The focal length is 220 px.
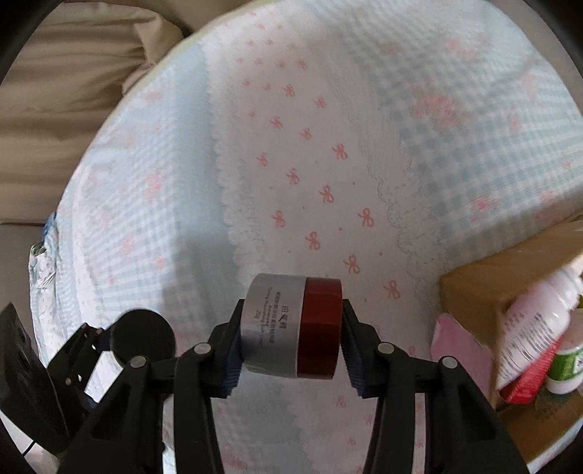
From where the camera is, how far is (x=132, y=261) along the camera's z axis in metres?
0.280

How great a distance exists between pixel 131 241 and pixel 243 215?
21.6cm

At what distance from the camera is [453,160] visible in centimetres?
14.3

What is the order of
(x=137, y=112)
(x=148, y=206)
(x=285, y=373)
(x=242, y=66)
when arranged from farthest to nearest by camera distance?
(x=137, y=112), (x=148, y=206), (x=242, y=66), (x=285, y=373)

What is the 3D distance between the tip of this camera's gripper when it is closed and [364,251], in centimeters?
8.0

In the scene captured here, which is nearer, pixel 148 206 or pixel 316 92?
pixel 316 92

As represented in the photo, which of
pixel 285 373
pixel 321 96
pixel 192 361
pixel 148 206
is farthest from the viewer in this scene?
pixel 148 206

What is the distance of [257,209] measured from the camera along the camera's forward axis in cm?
20.5

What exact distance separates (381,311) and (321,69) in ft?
0.822

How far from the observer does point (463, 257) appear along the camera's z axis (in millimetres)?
142

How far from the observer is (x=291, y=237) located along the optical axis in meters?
0.193

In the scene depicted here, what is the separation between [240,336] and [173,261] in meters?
0.199

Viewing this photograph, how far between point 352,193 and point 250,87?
18.3 cm

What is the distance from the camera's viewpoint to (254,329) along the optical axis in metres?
0.086

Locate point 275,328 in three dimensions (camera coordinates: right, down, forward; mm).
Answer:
(-6, 31, 84)

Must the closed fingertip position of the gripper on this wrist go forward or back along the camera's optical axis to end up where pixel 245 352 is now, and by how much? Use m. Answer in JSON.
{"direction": "back", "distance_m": 0.042}

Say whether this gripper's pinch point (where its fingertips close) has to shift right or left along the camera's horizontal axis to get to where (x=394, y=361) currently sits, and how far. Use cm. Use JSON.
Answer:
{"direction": "right", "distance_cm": 3.4}

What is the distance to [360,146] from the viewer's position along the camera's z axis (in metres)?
0.172

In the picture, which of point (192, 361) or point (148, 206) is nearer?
point (192, 361)

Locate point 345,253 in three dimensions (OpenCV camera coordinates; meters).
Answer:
(0.043, 0.003, 0.177)

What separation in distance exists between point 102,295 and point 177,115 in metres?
0.371

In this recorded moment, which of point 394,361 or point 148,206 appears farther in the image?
point 148,206

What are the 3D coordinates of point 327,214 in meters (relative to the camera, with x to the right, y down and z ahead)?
(0.030, -0.029, 0.183)

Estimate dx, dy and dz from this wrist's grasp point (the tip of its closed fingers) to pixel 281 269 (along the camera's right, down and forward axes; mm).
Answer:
(-10, -19, 67)

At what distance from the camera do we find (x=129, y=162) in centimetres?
30.2

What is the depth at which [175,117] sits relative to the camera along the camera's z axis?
0.259m

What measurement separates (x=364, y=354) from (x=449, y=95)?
23.8 cm
